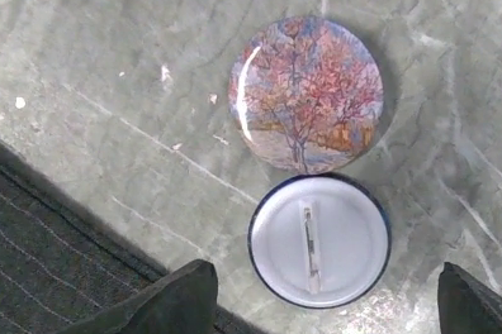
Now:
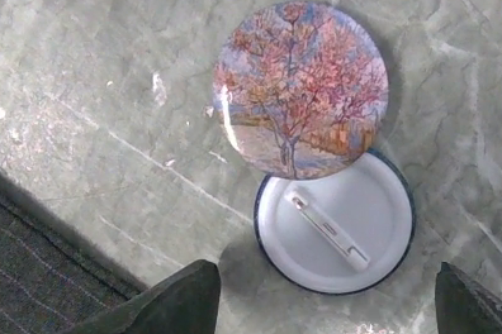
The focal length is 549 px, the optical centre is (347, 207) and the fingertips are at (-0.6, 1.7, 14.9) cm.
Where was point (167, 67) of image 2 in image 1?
[175, 59]
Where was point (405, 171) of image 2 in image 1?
[390, 150]
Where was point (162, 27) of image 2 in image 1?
[170, 22]
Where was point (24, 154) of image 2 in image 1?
[42, 141]
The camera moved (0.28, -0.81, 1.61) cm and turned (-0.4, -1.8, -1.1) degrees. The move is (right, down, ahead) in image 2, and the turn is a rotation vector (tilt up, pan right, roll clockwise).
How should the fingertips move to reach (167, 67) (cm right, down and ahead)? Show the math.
Same point in image 1: (175, 59)
Lens distortion: small
Corrected for the turn = (175, 59) rotated by (0.4, 1.8, 1.1) degrees = (196, 53)
Parallax in x = 196 - 167 = 29 px
Pixels from centre = 196 - 347 = -151 px
Depth = (focal length × move right - pixels from centre × move ahead) / parallax = (549 × 0.28 - (-151) × 1.61) / 29 = (153.72 - (-243.11)) / 29 = 396.83 / 29 = 13.7 cm
Right of the camera = (x - centre x) × depth / focal length = (167 - 347) × 13.7 / 549 = -4.5 cm
Down from the camera = (y - centre y) × depth / focal length = (67 - 207) × 13.7 / 549 = -3.5 cm
From the fingertips = (right, down, depth) - fingertips = (-4.5, -3.5, 13.7) - (-0.6, 1.7, 14.9) = (-3.9, -5.2, -1.2) cm
Would closing now pinch that exact spot? no
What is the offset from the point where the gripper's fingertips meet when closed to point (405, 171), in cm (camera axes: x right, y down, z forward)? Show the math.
Same point in image 1: (390, 150)
Lens distortion: small
Corrected for the turn = (390, 150) rotated by (0.4, 1.8, 1.1) degrees = (409, 147)
Parallax in y = 147 - 171 = -24 px
Pixels from centre = 147 - 207 = -60 px
Depth = (focal length × move down - pixels from centre × move ahead) / parallax = (549 × (-0.81) - (-60) × 1.61) / (-24) = (-444.69 - (-96.6)) / (-24) = -348.09 / (-24) = 14.5 cm
Right of the camera = (x - centre x) × depth / focal length = (405 - 347) × 14.5 / 549 = 1.5 cm
Down from the camera = (y - centre y) × depth / focal length = (171 - 207) × 14.5 / 549 = -1.0 cm
From the fingertips = (right, down, depth) - fingertips = (1.5, -1.0, 14.5) - (-0.6, 1.7, 14.9) = (2.1, -2.7, -0.4) cm
Would closing now pinch that exact spot? no
